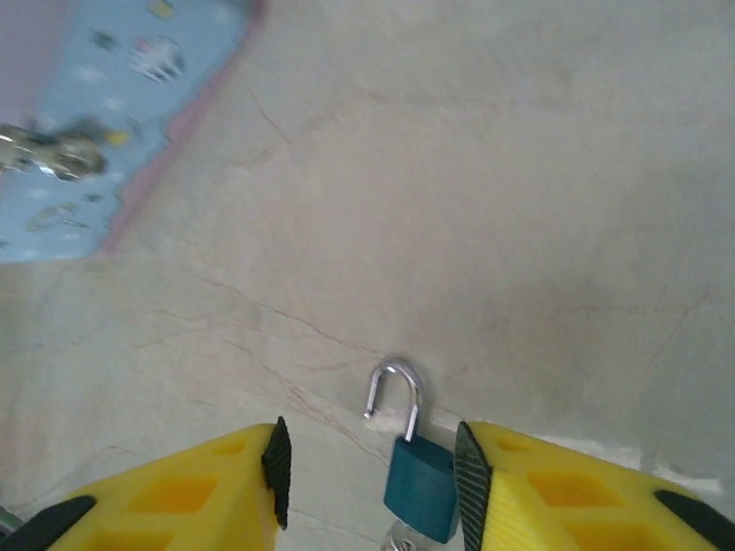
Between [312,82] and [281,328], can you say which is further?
[281,328]

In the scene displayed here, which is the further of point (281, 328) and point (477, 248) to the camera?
point (281, 328)

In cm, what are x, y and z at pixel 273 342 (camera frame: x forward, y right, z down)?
(17.9, -3.5, 2.6)

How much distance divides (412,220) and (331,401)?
0.073 metres

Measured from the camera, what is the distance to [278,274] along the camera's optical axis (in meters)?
0.173

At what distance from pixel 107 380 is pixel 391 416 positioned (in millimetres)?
191

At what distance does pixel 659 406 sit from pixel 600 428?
1.5 centimetres

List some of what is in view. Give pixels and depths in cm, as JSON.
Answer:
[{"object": "tin", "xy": [115, 115], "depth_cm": 16.4}, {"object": "teal padlock", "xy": [419, 488], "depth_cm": 13.6}]

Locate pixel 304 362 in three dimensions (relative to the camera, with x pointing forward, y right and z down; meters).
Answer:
(0.171, -0.022, 0.032)

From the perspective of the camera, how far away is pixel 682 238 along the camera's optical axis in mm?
101

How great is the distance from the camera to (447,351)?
0.138 meters

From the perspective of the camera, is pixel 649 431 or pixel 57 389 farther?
pixel 57 389

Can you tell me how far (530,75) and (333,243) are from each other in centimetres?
7.9

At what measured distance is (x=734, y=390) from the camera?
0.100 m

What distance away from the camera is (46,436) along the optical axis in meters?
0.320

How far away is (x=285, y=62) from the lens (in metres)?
0.159

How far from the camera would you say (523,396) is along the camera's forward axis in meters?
0.126

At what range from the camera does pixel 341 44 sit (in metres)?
0.145
